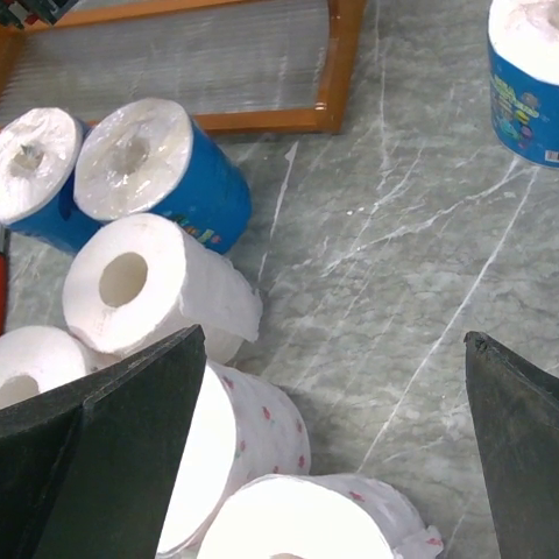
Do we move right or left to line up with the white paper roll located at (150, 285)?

Left

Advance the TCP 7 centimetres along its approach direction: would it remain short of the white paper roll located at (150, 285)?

Yes

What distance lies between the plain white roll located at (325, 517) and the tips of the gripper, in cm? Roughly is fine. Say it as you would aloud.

Fourteen centimetres

